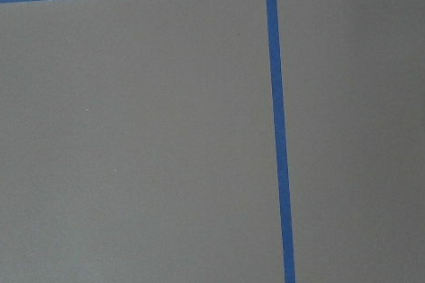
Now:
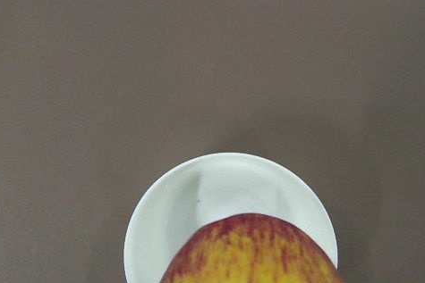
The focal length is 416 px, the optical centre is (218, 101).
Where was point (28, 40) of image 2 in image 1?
[352, 49]
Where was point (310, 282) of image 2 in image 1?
out of view
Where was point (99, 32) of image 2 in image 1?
[404, 32]
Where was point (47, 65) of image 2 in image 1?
[371, 64]
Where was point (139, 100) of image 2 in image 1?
out of view
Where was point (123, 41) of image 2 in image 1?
[423, 35]
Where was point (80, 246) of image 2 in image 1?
[420, 192]
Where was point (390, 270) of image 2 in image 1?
out of view
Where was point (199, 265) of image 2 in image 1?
out of view
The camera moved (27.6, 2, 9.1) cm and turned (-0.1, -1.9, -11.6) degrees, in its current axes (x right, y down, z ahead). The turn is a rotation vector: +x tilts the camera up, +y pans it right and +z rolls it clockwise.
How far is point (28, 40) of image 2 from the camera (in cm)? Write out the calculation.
In image 1: (352, 49)
Lens distortion: small
Without the rotation = (352, 49) rotated by (0.1, 1.9, 11.6) degrees = (375, 77)
Disparity in x = 375 - 28 = 347 px
Pixels from centre = 375 - 218 = 157 px
Depth = (focal length · move right - pixels from centre · move ahead) / disparity = (416 · 27.6 - 157 · 9.1) / 347 = (11481.6 - 1428.7) / 347 = 10052.9 / 347 = 29.0 cm
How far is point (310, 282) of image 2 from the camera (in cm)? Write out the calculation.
In image 1: out of view, so can't triangulate
Depth ≈ 13.9 cm
